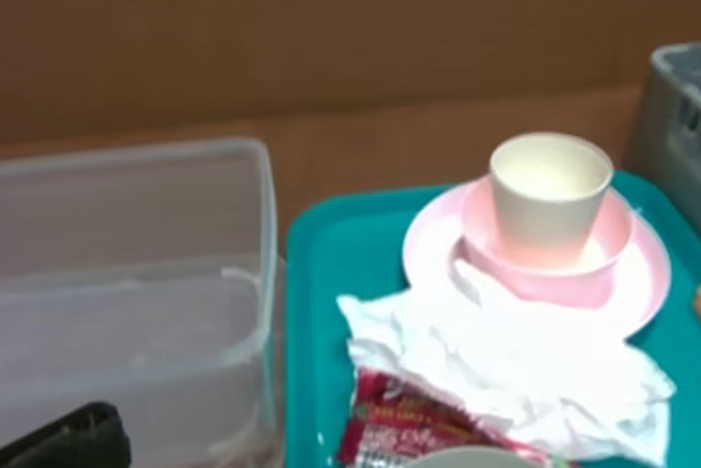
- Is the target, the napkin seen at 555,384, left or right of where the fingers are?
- Right
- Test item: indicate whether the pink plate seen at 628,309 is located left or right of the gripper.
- Right
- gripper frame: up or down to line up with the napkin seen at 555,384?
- Down
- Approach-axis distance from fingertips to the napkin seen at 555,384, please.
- ~20.4 cm
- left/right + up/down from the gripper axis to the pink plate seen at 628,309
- 12.6 cm right, then 17.1 cm down
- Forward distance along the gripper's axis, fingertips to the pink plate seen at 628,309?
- ~27.9 cm
